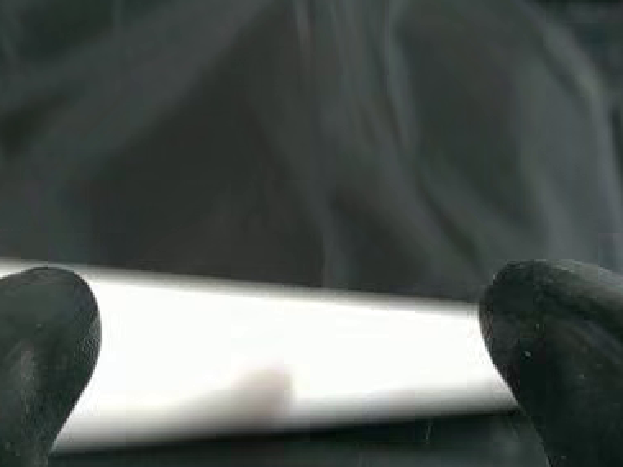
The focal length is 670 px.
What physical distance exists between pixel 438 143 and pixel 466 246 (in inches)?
2.19

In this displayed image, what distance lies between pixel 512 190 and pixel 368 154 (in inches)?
2.52

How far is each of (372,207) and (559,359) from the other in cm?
12.9

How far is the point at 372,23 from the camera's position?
1.021ft

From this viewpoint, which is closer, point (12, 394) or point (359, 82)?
point (12, 394)

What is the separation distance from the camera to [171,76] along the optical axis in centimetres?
20.8

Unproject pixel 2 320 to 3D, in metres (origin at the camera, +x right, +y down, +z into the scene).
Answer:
(-0.035, 0.010, 0.072)

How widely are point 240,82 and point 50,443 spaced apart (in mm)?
161

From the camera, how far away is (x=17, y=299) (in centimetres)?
7.7

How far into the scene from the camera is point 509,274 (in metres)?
0.10

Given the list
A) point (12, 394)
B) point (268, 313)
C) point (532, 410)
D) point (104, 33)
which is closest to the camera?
point (12, 394)

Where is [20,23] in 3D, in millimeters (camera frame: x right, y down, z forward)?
(-83, -60, 186)

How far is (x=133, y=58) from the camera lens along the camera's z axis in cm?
20.4

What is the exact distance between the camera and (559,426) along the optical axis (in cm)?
8.4

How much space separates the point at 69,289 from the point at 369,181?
14.3 centimetres

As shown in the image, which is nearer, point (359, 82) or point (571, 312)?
point (571, 312)

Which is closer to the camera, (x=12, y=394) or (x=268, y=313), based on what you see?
(x=12, y=394)

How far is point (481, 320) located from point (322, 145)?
0.12 metres

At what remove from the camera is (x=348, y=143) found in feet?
0.75

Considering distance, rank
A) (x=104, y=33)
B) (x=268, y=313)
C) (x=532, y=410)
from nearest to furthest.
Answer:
(x=532, y=410)
(x=268, y=313)
(x=104, y=33)

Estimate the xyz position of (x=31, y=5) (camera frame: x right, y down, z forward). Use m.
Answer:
(-0.083, -0.067, 0.193)

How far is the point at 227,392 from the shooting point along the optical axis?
12.6 centimetres

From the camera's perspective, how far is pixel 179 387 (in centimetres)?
11.9
